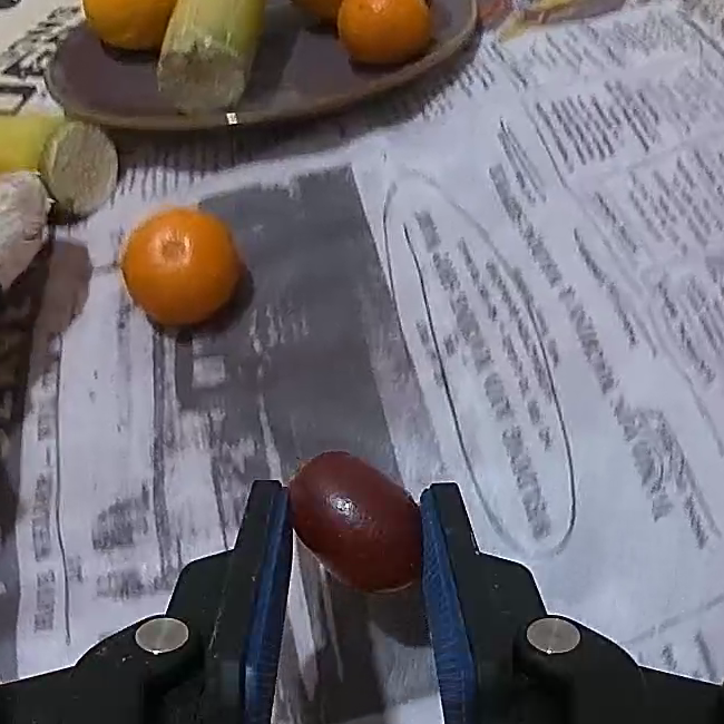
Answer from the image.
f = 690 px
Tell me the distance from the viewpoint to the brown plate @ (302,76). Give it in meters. 0.272
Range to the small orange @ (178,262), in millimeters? 190
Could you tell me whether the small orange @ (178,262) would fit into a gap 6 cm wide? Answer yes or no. Yes.
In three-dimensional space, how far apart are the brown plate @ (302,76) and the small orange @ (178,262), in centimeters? 12.3
